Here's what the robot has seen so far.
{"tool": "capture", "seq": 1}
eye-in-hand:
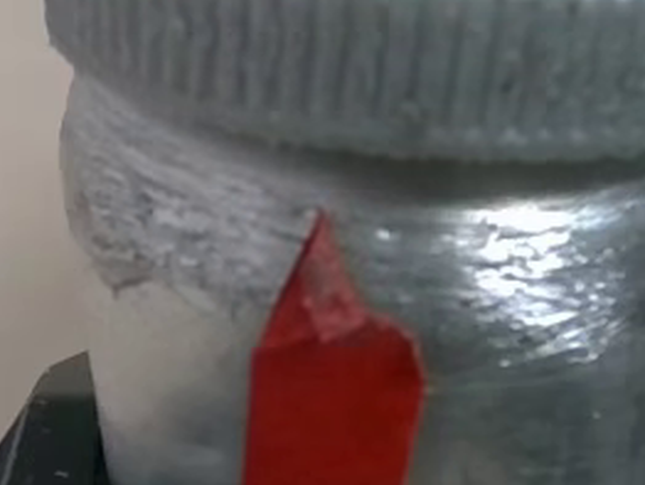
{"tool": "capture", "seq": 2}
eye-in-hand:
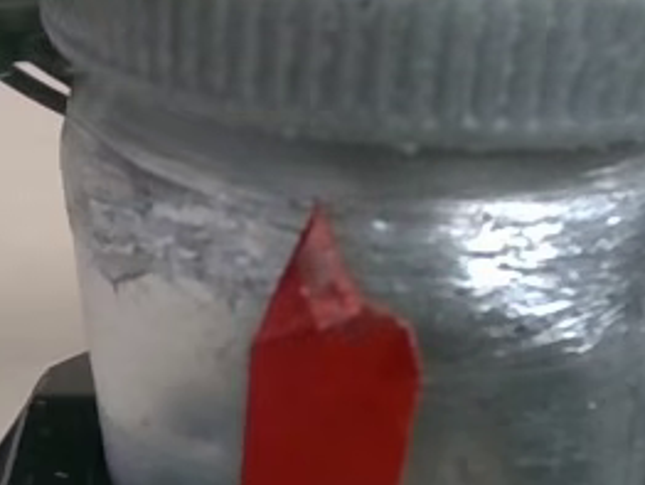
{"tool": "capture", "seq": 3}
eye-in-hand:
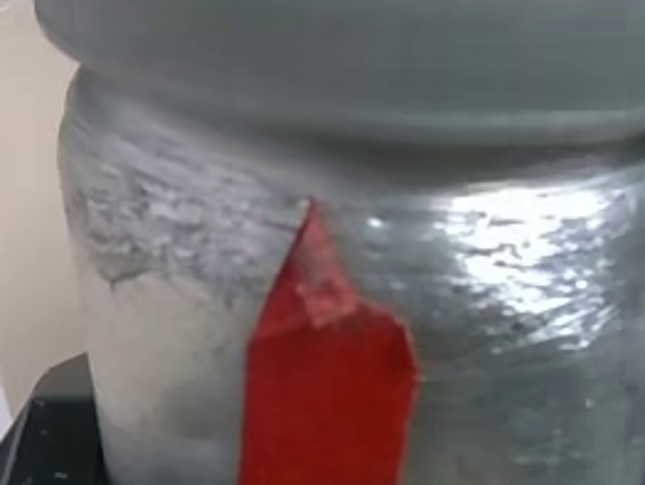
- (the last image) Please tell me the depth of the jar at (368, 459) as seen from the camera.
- 5.6 cm.
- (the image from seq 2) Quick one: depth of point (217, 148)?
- 5.5 cm.
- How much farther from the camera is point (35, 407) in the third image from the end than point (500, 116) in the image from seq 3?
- 2.2 cm.
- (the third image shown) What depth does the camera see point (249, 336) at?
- 5.6 cm.
